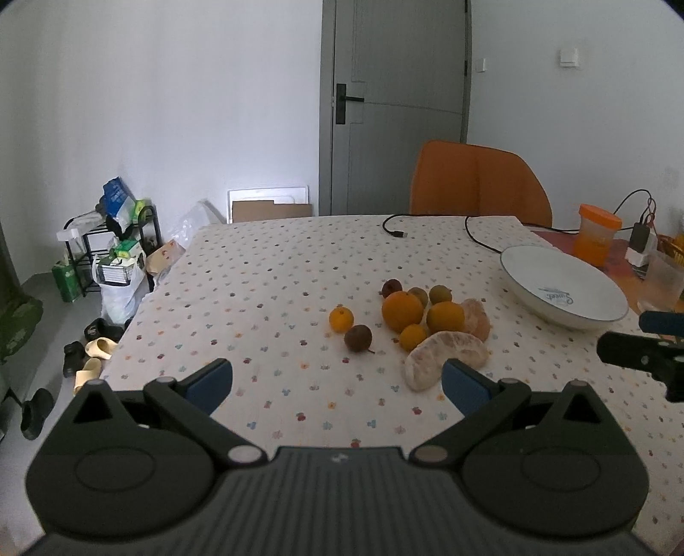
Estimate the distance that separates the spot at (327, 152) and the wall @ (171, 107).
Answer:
93.4 centimeters
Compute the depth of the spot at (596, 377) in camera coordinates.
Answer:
24.5 centimeters
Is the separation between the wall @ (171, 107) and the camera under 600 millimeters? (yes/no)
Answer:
no
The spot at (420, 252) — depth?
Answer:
48.4 centimeters
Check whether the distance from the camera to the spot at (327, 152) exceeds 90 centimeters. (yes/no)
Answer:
yes
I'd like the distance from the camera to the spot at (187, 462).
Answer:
5.2 centimeters
